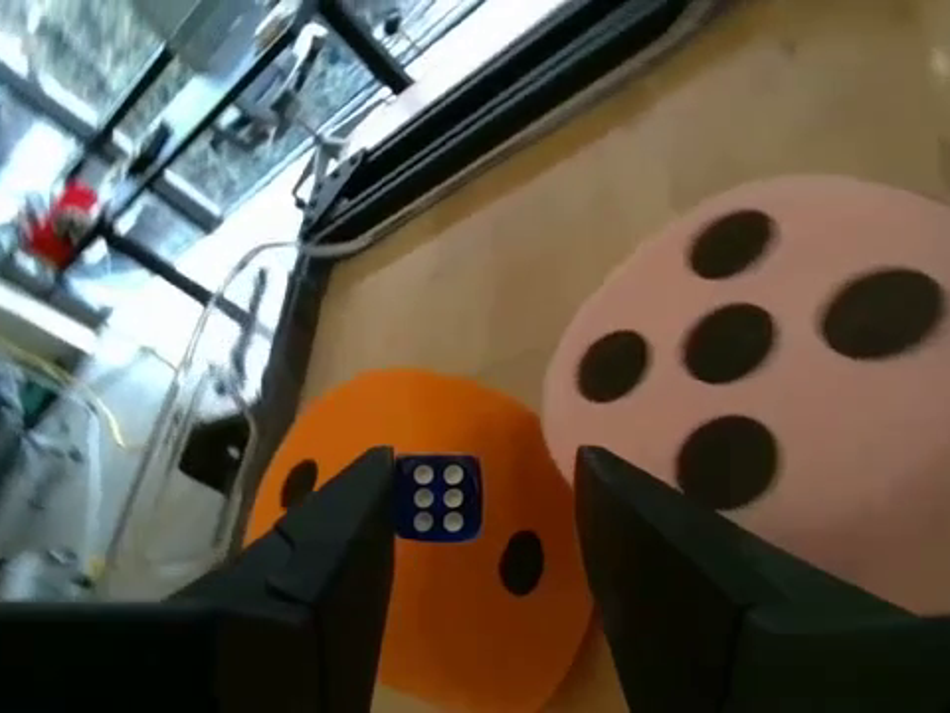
Question: Pretend the robot grabs the blue die at pixel <434, 525> and brings it to the pink die at pixel <810, 397>. Does the gripper carry it left or right in the frame?
Answer: right

Question: Which vertical direction in the frame moves the gripper away from the pink die at pixel <810, 397>?
Answer: down

